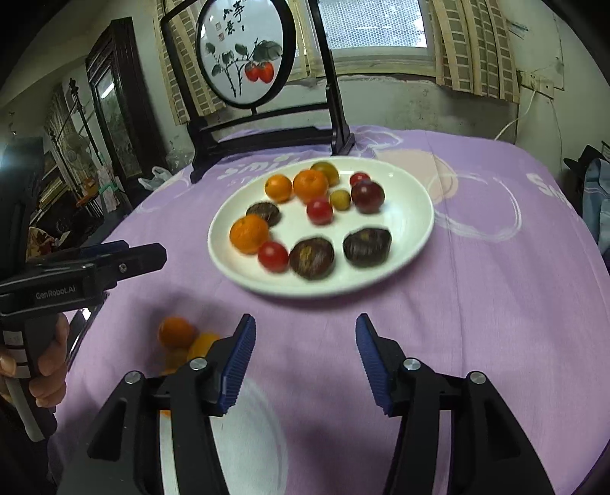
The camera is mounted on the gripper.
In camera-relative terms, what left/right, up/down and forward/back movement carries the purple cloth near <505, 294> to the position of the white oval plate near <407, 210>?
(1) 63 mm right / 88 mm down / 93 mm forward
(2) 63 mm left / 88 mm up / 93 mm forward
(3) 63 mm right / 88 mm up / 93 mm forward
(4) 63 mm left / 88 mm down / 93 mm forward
(2) 63 mm left / 88 mm up / 93 mm forward
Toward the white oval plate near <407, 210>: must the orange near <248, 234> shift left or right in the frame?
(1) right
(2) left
(1) right
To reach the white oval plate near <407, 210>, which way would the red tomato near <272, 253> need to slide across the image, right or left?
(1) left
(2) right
(2) right
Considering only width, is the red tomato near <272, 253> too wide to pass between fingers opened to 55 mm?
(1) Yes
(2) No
(2) No
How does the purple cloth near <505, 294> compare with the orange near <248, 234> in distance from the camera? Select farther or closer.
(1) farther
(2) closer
(2) closer
